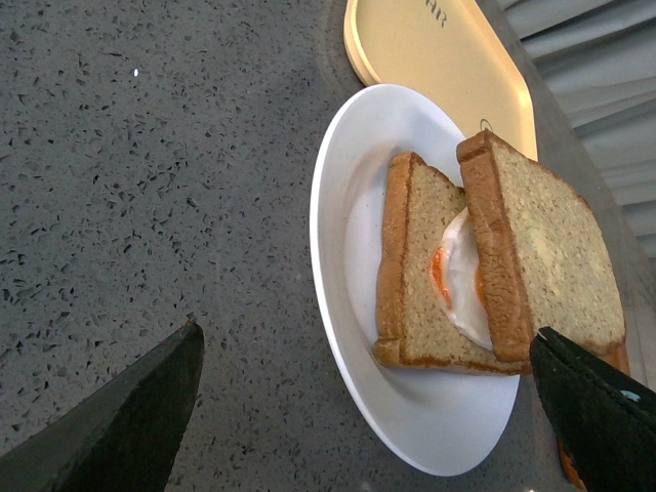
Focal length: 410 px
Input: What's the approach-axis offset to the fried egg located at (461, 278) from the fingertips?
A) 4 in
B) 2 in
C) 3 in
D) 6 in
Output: A
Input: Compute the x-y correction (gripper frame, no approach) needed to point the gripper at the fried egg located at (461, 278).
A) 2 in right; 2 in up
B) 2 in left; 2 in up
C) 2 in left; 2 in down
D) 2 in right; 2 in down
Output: D
